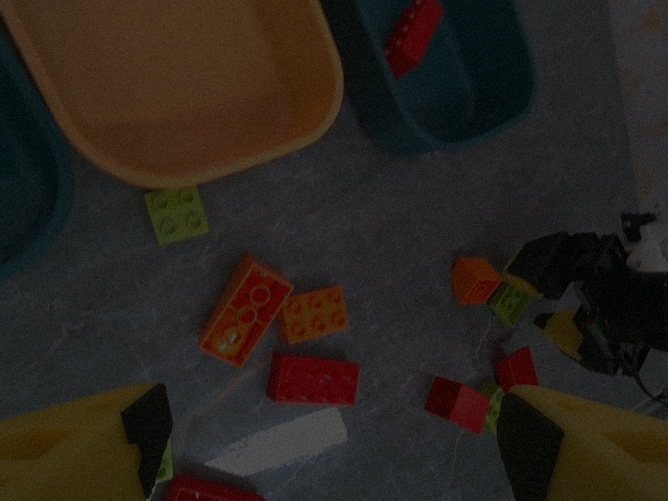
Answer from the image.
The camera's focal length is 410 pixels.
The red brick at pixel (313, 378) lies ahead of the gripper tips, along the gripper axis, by 152 millimetres.
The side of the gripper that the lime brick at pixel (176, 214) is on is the left.
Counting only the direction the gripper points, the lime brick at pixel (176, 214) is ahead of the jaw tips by 166 millimetres.
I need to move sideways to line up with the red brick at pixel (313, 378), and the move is 14 millimetres left.
